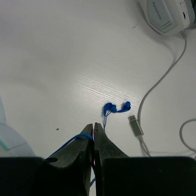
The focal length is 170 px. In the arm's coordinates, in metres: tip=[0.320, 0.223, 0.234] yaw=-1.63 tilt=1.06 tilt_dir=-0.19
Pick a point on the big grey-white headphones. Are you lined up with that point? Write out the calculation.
Big grey-white headphones: pixel (168, 15)
Where the gripper would land, going straight down: (75, 131)
Gap right in the image ≈ 0.179 m
Gap up in the image ≈ 0.232 m
Image right, in the arm's axes = (cos(yaw), sin(yaw)) = (cos(-1.63), sin(-1.63)) = (-0.059, -0.998)
Image up, in the arm's axes = (-sin(yaw), cos(yaw)) = (0.998, -0.059)
Move = gap right · image right + gap up · image up = 0.179 · (-0.059, -0.998) + 0.232 · (0.998, -0.059) = (0.221, -0.192) m
New position = tip + move = (0.320, 0.223) + (0.221, -0.192) = (0.541, 0.031) m
Distance to move = √(0.221² + (-0.192)²) = 0.293 m
Lined up (within 0.02 m)? 0.293 ≥ 0.02, so no
